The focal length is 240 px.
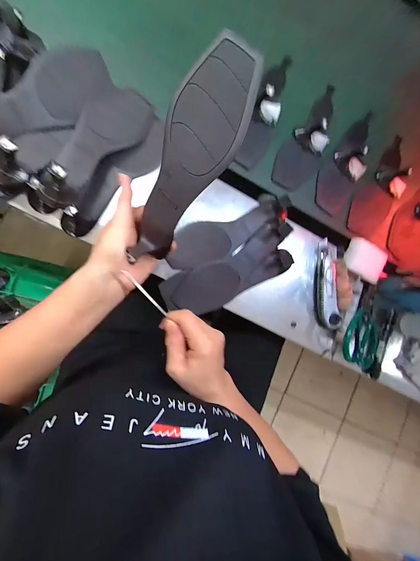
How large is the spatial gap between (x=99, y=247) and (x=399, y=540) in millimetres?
2059

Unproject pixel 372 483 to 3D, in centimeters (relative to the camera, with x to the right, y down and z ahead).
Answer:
(89.0, 110.8, 130.0)

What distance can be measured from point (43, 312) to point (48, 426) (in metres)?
0.121

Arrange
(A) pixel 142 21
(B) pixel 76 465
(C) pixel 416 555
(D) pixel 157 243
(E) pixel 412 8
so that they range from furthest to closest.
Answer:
(C) pixel 416 555 > (E) pixel 412 8 > (A) pixel 142 21 > (D) pixel 157 243 > (B) pixel 76 465

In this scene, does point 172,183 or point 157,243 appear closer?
point 172,183

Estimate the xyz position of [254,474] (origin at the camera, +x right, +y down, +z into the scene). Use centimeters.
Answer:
(4.1, 18.1, 22.2)

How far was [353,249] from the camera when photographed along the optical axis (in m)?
0.454

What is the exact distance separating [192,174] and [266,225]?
0.217 meters

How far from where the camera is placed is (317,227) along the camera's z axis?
18.03 inches

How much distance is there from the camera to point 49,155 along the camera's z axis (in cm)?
32.5

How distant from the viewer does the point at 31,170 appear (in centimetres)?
32.2

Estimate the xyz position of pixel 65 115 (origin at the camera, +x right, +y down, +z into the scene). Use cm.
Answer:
(-20.3, -23.1, 33.4)

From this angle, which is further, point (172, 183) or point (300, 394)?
point (300, 394)

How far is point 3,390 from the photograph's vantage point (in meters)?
0.243

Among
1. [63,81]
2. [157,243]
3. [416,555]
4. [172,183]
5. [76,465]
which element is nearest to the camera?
[76,465]

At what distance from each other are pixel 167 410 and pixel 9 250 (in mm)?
1193

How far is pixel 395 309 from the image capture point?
1.542ft

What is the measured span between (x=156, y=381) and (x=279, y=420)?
1284 mm

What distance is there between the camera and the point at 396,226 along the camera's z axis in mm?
508

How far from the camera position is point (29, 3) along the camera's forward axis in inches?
16.91

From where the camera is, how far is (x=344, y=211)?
482 millimetres

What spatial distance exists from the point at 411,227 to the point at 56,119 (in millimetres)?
679

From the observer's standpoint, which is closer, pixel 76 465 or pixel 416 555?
pixel 76 465
